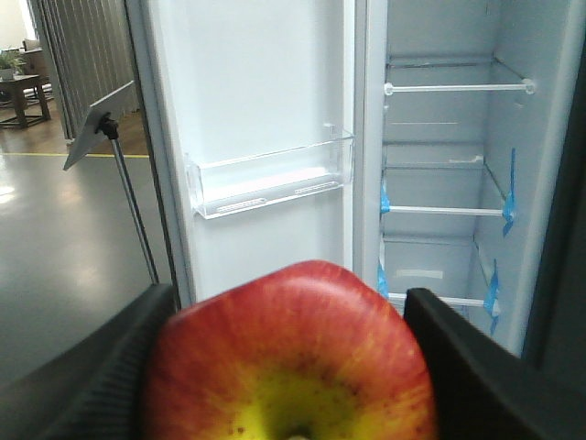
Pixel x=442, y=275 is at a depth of 153.5 cm.
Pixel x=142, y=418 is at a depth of 8.6 cm.
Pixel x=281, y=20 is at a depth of 69.9 cm.
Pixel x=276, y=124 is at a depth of 75.2 cm.
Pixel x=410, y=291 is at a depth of 11.7 cm.
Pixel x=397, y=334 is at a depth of 9.2 cm.
